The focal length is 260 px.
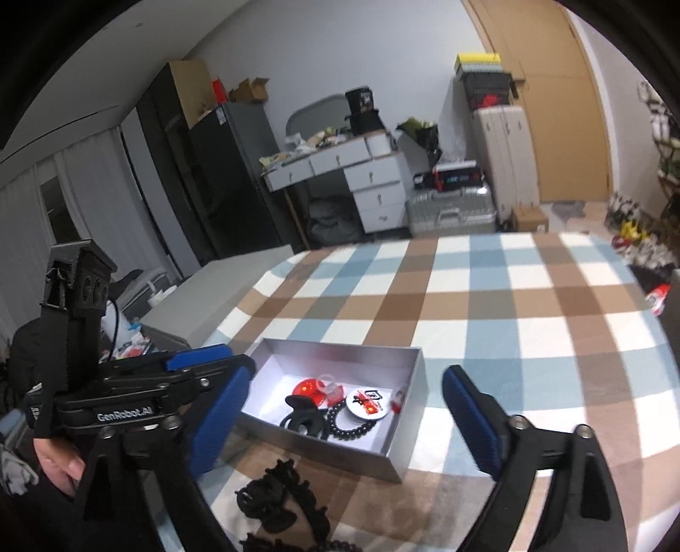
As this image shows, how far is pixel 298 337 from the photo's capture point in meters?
0.385

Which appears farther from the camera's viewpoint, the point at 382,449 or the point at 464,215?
the point at 464,215

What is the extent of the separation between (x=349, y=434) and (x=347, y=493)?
0.188 feet

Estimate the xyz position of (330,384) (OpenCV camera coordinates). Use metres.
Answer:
(-0.018, 0.096, 0.266)

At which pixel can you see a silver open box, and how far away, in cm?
(340, 347), 24.2 cm

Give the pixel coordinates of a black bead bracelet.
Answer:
(349, 424)

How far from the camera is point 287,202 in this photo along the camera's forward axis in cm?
197.0

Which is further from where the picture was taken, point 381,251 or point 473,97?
point 473,97

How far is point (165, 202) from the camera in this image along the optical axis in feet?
7.405

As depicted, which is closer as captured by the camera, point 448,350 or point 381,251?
point 448,350

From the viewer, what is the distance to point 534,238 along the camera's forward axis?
1.295 ft

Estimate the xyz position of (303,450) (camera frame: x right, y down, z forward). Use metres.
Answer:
(-0.037, 0.133, 0.193)

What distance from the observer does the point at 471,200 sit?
1145 millimetres

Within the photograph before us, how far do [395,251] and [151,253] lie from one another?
3.365 metres

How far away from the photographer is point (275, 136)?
1.962 metres

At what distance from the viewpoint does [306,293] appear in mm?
498

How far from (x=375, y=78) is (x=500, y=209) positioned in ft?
4.267

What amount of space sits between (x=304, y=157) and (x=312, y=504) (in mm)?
1792

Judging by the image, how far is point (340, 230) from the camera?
6.210ft
